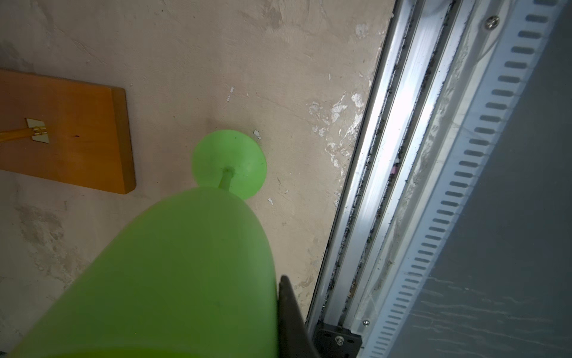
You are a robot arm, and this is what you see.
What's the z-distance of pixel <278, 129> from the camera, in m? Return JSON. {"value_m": 0.223}
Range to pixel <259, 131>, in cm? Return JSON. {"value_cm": 22.6}
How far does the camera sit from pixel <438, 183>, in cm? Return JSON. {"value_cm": 22.1}
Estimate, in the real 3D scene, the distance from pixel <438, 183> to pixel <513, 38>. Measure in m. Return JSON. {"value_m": 0.131}
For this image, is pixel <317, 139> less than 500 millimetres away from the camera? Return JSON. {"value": true}
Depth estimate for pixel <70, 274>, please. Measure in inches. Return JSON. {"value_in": 13.6}
